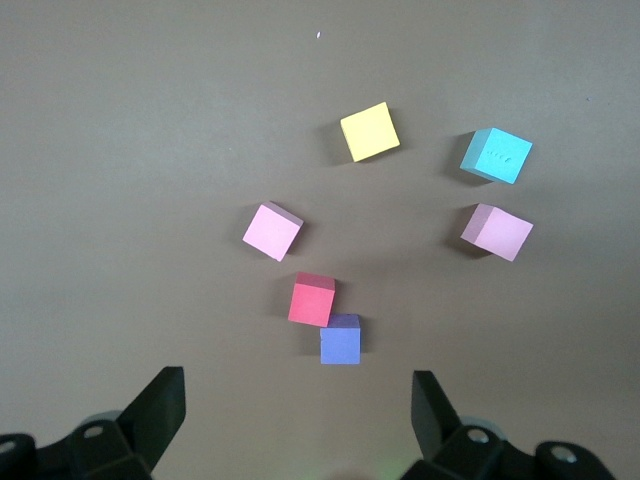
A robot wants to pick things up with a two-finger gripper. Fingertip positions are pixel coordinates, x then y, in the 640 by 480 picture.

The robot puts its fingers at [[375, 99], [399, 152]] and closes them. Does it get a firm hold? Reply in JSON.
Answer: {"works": true}

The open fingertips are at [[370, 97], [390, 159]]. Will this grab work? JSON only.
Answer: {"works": true}

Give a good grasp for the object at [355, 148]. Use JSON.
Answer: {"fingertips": [[340, 144], [396, 123]]}

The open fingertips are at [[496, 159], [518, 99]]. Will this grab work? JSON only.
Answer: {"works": false, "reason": "finger_hits_object"}

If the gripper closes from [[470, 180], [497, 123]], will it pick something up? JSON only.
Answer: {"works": true}

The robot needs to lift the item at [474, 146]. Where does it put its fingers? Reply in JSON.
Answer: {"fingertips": [[482, 185], [506, 127]]}

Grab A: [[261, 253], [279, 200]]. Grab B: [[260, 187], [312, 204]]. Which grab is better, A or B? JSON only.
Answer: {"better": "A", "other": "misses"}

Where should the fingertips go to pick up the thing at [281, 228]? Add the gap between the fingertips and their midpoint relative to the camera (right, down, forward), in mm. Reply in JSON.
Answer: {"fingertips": [[249, 215], [298, 243]], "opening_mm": 84, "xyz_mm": [-73, -22, 580]}

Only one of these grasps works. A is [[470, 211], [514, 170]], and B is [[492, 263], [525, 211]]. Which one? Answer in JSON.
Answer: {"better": "B", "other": "slips"}

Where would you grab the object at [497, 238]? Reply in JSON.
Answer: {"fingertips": [[481, 252], [506, 208]]}

